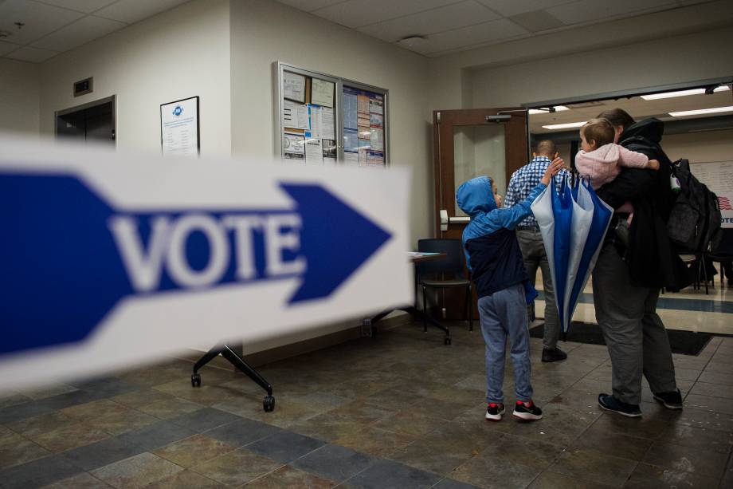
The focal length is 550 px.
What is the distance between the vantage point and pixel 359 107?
13.1ft

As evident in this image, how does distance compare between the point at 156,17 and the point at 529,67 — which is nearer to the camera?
the point at 156,17

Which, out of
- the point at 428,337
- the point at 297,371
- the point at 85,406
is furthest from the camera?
the point at 428,337

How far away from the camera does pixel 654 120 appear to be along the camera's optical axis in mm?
2172

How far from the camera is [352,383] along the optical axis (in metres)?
2.90

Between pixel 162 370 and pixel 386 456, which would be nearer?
pixel 386 456

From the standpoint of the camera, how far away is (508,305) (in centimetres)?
216

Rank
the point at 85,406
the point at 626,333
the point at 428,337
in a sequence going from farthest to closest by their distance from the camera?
the point at 428,337, the point at 85,406, the point at 626,333

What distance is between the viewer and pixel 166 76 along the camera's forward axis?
3.33 meters

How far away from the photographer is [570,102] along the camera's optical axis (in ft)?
14.5

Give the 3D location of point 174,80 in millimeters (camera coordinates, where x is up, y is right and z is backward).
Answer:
(990, -1155, -3299)

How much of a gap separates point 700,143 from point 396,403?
322 inches

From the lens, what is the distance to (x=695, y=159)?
8.56 metres

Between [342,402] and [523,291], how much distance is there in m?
1.00

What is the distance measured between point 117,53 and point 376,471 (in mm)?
3006

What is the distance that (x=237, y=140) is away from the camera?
3.12 meters

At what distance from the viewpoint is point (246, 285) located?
0.43 meters

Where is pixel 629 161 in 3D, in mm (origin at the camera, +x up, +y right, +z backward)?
(305, 965, -2012)

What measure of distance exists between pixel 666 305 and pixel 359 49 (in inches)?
146

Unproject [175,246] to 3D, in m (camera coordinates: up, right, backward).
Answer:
(0.00, -0.13, -0.38)

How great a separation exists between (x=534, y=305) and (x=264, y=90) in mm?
2937

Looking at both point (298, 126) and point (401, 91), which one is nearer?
point (298, 126)

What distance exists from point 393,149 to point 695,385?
2638mm
